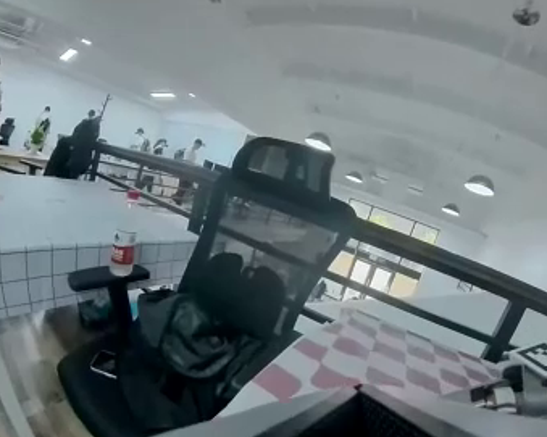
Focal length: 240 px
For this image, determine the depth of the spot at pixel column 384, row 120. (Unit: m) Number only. 4.67
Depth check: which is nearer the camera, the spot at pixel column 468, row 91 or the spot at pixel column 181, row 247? spot at pixel column 181, row 247
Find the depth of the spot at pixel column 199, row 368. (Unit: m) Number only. 0.55
